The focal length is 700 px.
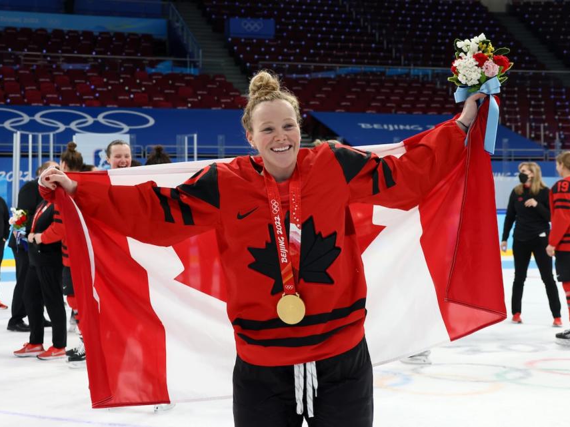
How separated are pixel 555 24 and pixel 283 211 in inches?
1171

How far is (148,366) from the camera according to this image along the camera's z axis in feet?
8.68

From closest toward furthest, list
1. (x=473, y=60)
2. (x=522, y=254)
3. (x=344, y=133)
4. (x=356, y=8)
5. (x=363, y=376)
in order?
1. (x=363, y=376)
2. (x=473, y=60)
3. (x=522, y=254)
4. (x=344, y=133)
5. (x=356, y=8)

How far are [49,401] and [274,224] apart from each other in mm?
2892

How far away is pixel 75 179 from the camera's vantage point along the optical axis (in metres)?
2.38

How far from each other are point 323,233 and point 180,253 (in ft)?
2.89

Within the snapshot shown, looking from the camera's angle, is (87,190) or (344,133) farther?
(344,133)

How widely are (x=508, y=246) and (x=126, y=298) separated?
38.1 feet

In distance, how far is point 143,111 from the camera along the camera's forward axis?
57.7 ft

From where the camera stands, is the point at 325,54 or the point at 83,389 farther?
the point at 325,54

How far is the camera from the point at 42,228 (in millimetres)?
5412

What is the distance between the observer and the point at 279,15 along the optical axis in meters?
25.6

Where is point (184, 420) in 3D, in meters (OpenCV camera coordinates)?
(-0.57, 1.17, 3.92)

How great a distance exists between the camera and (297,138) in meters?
2.12

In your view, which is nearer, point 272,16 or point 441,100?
point 441,100

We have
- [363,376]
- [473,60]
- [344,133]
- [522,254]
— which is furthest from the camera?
[344,133]

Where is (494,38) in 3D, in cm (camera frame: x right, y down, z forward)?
(823, -687, 2749)

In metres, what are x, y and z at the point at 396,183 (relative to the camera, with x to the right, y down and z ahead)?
(0.37, -0.10, 2.33)

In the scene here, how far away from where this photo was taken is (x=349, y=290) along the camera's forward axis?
2.14 meters

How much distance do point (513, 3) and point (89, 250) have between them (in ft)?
102

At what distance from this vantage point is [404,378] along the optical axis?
15.8 feet

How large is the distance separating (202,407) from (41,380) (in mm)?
1364

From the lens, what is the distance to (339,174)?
216 centimetres
